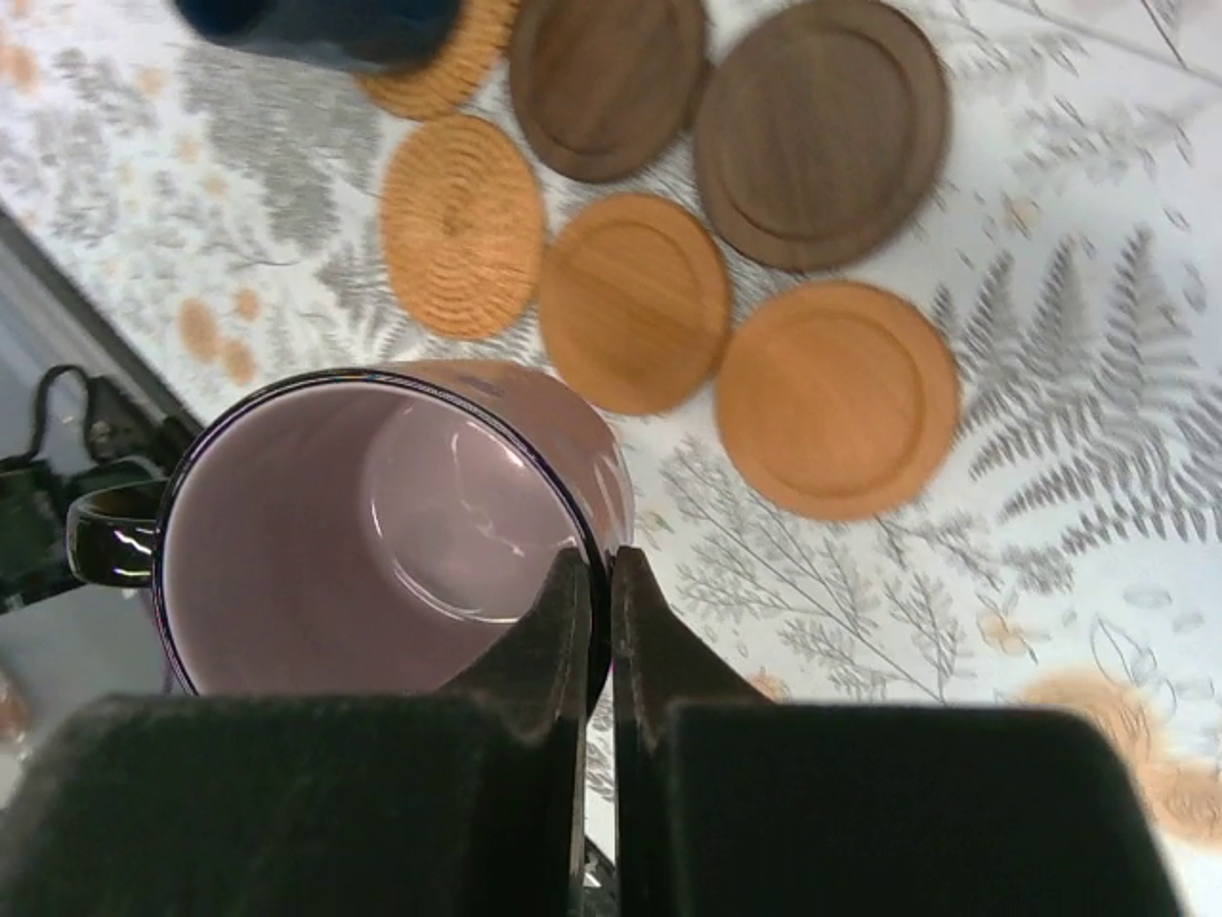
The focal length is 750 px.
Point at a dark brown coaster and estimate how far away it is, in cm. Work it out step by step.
Pixel: (825, 113)
Endpoints: (695, 135), (946, 135)
Size in the image = 946 − 695 = 251 px
Actual size ≈ 8.6 cm
Depth = focal length × actual size / size in the image = 750 × 8.6 / 251 = 25.7 cm
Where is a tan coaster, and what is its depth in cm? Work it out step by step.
Pixel: (461, 214)
Endpoints: (462, 115), (462, 337)
Size in the image = 337 − 115 = 222 px
Actual size ≈ 9.7 cm
Depth = focal length × actual size / size in the image = 750 × 9.7 / 222 = 32.8 cm
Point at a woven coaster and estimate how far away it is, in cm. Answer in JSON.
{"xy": [422, 94], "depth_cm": 33.5}
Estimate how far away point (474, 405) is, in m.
0.13
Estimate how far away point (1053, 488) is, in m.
0.25
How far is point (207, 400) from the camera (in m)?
0.48
